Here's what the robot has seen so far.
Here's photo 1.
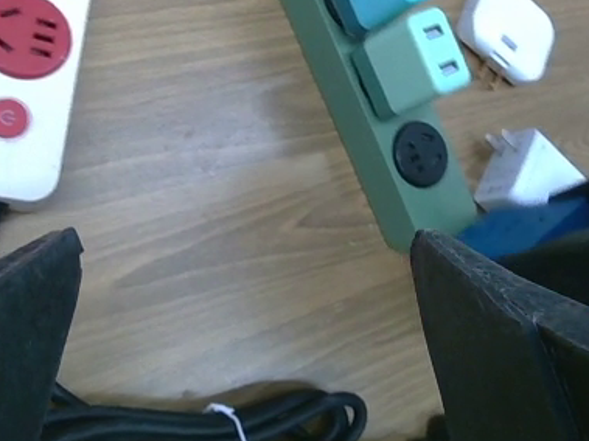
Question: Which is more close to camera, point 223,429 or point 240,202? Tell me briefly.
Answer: Point 223,429 sits closer.

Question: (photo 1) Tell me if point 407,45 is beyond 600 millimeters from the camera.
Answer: Nope

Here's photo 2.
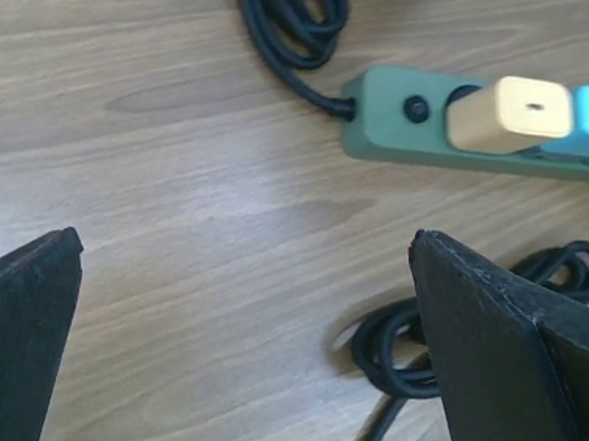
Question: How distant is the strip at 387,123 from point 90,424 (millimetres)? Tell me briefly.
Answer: Roughly 204 millimeters.

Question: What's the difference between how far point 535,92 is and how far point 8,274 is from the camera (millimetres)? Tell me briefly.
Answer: Estimated 177 millimeters.

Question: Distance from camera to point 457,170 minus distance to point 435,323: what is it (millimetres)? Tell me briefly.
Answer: 223 millimeters behind.

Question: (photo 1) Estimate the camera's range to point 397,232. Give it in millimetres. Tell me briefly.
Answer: Point 397,232 sits about 332 millimeters away.

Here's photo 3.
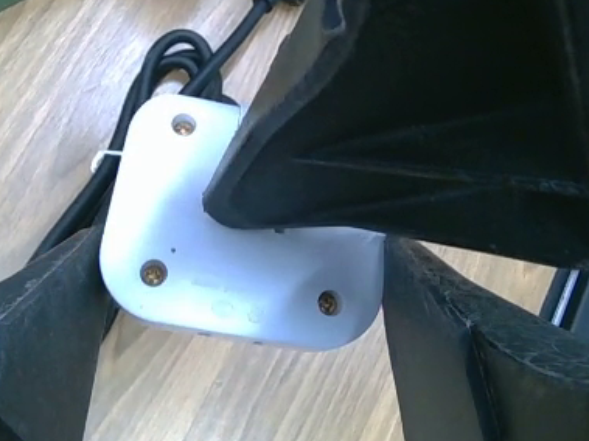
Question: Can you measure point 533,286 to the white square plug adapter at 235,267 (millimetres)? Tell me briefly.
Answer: Estimated: 254 millimeters.

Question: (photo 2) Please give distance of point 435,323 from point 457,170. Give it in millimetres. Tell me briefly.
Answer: Roughly 238 millimeters in a straight line.

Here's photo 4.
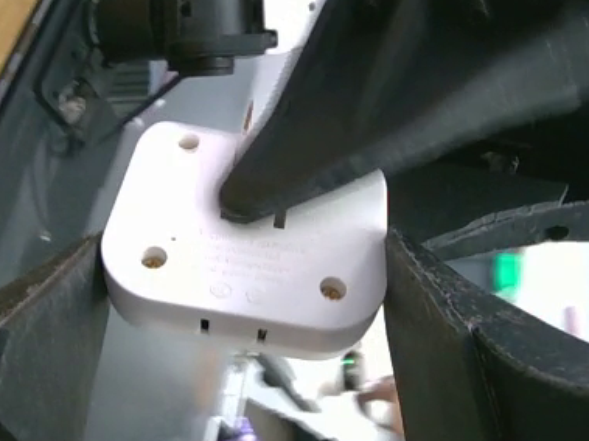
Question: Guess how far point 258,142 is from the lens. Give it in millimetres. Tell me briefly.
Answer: About 150 millimeters.

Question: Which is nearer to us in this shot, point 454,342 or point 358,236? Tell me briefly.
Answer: Point 454,342 is closest.

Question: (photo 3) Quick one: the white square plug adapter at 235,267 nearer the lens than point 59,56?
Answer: Yep

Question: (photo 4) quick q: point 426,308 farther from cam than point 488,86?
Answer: Nope

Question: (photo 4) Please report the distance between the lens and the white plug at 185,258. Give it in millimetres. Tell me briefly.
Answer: Roughly 133 millimeters from the viewpoint.

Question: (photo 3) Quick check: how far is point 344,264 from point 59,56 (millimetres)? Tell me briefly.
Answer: Close to 205 millimeters.

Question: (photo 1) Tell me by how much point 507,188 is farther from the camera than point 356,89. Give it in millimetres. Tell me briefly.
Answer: I'd say 48 millimeters.

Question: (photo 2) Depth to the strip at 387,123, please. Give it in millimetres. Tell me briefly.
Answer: Its depth is about 314 millimeters.

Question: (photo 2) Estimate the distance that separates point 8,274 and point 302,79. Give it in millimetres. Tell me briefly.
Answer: The distance is about 245 millimeters.

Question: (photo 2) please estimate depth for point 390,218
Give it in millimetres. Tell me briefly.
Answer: It's roughly 341 millimeters from the lens.

